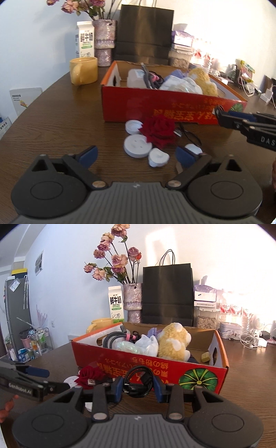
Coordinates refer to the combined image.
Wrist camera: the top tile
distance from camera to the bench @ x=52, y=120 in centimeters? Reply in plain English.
The range from the camera to the bench @ x=52, y=120 is 22.3 cm.

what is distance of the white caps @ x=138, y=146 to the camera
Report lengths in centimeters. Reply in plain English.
The depth of the white caps @ x=138, y=146 is 18.3 cm.

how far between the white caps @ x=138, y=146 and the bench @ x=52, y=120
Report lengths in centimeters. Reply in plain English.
The distance from the white caps @ x=138, y=146 to the bench @ x=52, y=120 is 18.4 cm.

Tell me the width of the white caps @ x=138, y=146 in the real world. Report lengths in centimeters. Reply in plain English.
The real-world width of the white caps @ x=138, y=146 is close to 4.1 cm.

